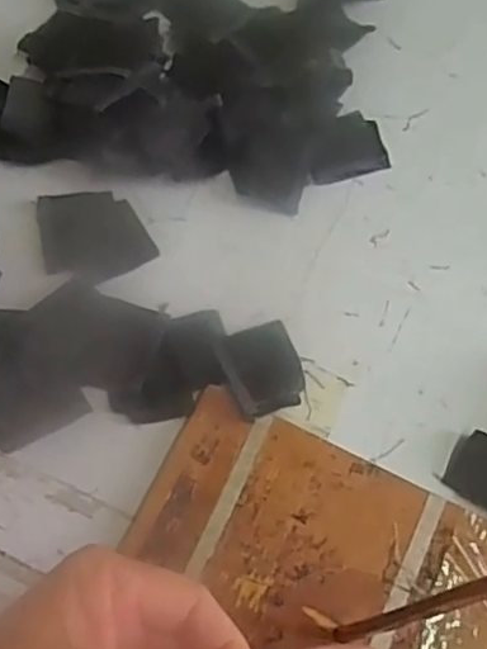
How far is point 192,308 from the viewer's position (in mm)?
449

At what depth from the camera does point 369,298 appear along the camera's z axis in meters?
0.465

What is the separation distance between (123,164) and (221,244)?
0.256ft

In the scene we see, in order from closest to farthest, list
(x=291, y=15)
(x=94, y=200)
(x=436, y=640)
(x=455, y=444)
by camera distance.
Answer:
(x=436, y=640) < (x=455, y=444) < (x=94, y=200) < (x=291, y=15)

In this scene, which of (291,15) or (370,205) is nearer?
(370,205)

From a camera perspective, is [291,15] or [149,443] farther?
[291,15]

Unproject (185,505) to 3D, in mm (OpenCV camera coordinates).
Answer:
(-31, 96, 390)

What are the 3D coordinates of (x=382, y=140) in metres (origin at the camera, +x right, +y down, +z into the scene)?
(0.093, -0.124, 0.511)

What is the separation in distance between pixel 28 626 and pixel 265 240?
30.5 centimetres

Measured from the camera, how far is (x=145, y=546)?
379mm

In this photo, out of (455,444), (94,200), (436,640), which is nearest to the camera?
(436,640)

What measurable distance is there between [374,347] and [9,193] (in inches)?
9.85

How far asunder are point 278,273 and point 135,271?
89mm

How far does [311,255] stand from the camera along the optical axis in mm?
474

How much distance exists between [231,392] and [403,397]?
0.338 ft

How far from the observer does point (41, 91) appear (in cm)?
46.4

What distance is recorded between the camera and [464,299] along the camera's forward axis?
18.50 inches

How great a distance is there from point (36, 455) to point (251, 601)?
142 millimetres

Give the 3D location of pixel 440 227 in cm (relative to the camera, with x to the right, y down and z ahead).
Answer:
(12.7, -6.2, 49.2)

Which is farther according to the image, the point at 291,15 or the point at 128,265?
the point at 291,15

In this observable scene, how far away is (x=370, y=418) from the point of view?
43.2 cm

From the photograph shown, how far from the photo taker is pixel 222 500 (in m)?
0.392

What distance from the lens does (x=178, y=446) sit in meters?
0.406
